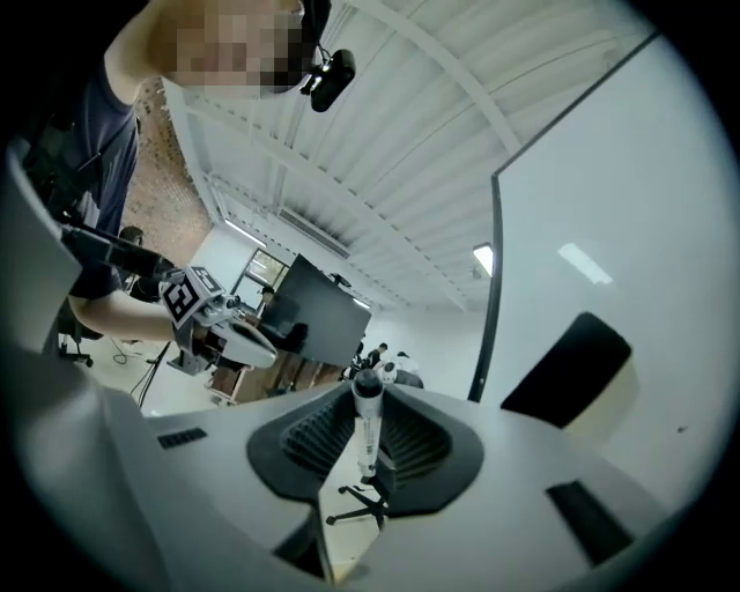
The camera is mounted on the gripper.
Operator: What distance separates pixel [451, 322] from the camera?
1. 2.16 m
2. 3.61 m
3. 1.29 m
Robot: 2. 3.61 m
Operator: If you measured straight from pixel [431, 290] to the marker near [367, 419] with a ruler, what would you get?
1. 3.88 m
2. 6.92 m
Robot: 1. 3.88 m
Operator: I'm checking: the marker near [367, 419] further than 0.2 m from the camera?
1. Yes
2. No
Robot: 2. No
